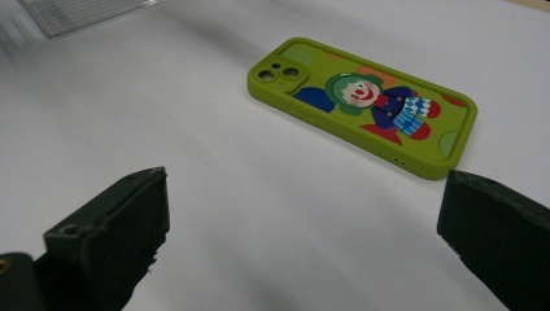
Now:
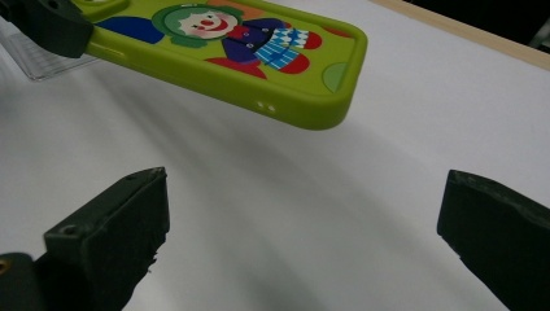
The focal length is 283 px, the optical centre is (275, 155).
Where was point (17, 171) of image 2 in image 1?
[40, 111]
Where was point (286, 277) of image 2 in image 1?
[280, 186]
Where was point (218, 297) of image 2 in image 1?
[219, 201]
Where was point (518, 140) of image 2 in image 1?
[508, 75]
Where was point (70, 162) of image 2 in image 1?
[86, 103]
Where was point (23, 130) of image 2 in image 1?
[43, 79]
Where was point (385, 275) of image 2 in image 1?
[372, 183]
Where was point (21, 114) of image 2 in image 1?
[40, 67]
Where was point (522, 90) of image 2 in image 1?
[517, 32]
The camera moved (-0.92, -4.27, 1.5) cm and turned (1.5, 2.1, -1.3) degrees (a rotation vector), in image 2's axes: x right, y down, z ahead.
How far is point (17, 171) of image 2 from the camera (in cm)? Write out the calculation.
In image 1: (40, 111)
Lens distortion: small
Corrected for the turn = (40, 111) rotated by (-1.5, -2.1, 1.3) degrees = (24, 112)
Parallax in y = 112 - 171 = -59 px
Pixels from centre = 112 - 155 = -43 px
Depth = (focal length * move down - pixels from centre * move ahead) / parallax = (283 * (-4.27) - (-43) * 1.5) / (-59) = (-1208.41 - (-64.5)) / (-59) = -1143.91 / (-59) = 19.4 cm
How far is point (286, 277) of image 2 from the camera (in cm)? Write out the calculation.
In image 1: (280, 186)
Lens distortion: small
Corrected for the turn = (280, 186) rotated by (-1.5, -2.1, 1.3) degrees = (269, 194)
Parallax in y = 194 - 277 = -83 px
Pixels from centre = 194 - 155 = 39 px
Depth = (focal length * move down - pixels from centre * move ahead) / parallax = (283 * (-4.27) - 39 * 1.5) / (-83) = (-1208.41 - 58.5) / (-83) = -1266.91 / (-83) = 15.3 cm
